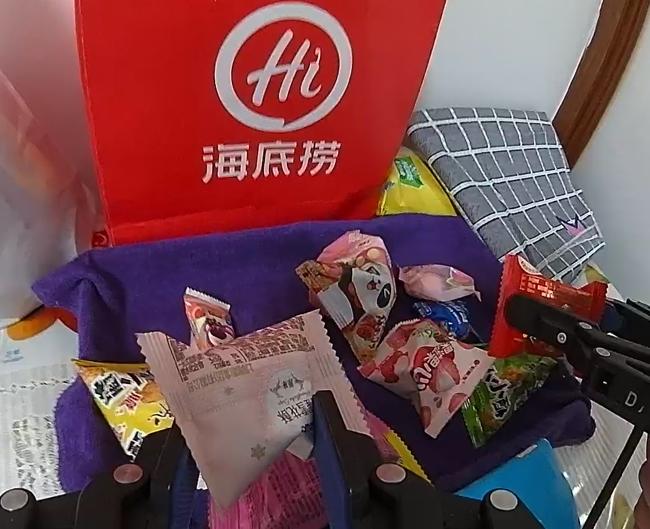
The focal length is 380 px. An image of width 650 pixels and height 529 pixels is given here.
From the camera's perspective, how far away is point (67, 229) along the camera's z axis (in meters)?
0.218

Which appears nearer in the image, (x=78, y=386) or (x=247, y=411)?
(x=247, y=411)

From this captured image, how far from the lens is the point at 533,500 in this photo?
15.3 cm

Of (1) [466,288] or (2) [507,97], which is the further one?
(2) [507,97]

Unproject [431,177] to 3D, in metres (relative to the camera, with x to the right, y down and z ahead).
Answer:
(0.110, -0.088, 0.374)

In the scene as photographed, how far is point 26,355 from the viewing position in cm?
19.0

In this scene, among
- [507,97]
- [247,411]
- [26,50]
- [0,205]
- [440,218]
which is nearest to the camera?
[247,411]

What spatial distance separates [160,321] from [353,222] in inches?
6.62

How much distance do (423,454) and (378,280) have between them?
0.116 metres

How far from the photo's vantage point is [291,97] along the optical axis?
0.217 meters

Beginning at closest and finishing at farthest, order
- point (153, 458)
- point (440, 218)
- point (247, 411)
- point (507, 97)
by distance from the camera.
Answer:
point (153, 458), point (247, 411), point (440, 218), point (507, 97)

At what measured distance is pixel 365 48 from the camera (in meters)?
0.213

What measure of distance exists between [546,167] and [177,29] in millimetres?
515

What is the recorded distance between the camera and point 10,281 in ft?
0.577

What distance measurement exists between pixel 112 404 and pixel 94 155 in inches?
5.47

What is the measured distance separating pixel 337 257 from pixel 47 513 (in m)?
0.231

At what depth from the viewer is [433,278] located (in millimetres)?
293

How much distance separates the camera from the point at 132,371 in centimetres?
16.6

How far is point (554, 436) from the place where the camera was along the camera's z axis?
0.225 metres

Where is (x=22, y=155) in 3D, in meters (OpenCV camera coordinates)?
(-0.170, -0.070, 0.166)

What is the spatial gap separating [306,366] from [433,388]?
5.15 inches

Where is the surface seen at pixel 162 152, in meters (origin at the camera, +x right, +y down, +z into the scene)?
(-0.093, -0.069, 0.206)

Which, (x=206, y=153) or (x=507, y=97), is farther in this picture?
(x=507, y=97)
